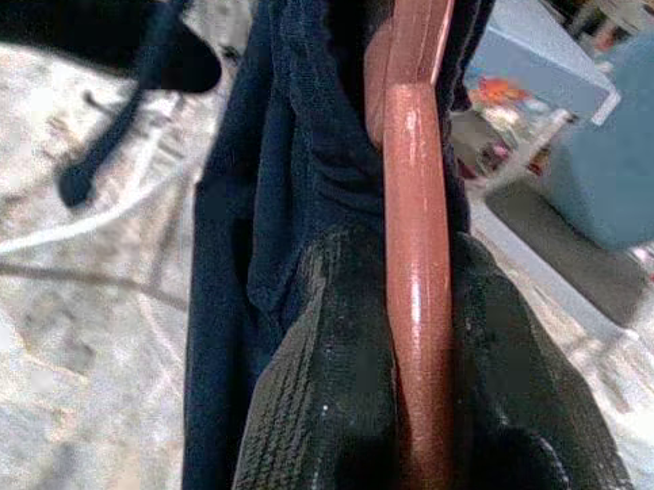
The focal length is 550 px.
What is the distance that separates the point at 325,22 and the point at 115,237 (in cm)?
107.4

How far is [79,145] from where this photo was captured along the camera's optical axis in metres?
1.181

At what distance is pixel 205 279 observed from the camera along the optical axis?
13.7 centimetres

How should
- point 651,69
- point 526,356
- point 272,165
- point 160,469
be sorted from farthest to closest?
point 651,69 > point 160,469 > point 272,165 > point 526,356

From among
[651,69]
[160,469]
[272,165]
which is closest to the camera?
[272,165]

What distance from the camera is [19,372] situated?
2.786ft

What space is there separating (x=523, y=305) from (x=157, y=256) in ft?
3.567

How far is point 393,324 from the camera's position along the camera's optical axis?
0.220 feet

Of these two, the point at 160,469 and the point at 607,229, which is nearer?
the point at 160,469

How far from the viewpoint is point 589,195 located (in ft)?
3.591

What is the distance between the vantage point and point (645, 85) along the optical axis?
1042 millimetres

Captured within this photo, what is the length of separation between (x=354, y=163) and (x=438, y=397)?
4.4 cm

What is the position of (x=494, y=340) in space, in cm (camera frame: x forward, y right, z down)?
(6.1, 1.9, 1.1)

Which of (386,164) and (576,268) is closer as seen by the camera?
(386,164)

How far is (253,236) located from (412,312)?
0.236ft

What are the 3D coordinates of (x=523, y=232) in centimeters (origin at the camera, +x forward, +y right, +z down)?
(99.3, 35.9, -2.4)

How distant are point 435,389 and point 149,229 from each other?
1135mm

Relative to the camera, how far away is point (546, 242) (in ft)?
3.298

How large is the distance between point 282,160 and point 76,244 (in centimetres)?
101.3

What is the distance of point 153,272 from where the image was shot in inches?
41.90

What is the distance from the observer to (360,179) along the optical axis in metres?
0.095

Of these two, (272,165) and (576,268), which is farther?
(576,268)

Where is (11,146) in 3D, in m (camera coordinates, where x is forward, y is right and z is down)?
(1.104, -0.616, -0.192)
